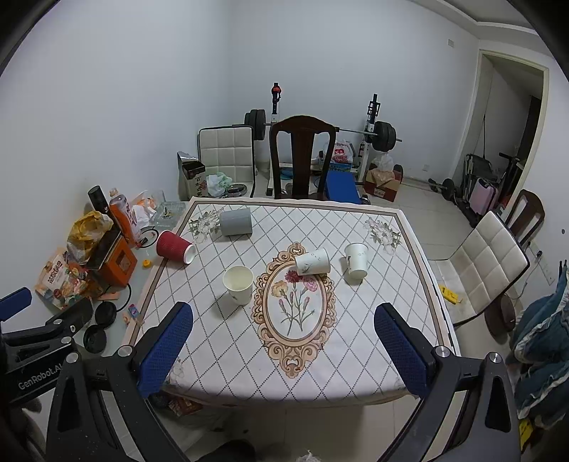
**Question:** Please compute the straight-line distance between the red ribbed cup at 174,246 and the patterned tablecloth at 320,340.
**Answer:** Approx. 48.6cm

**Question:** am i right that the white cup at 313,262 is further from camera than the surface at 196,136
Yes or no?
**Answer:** No

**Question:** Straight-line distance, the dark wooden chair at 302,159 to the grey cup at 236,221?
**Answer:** Approx. 87.8cm

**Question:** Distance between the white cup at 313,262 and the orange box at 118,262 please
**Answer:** Approx. 58.8cm

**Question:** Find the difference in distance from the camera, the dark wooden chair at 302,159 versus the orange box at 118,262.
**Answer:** Approx. 83.7cm

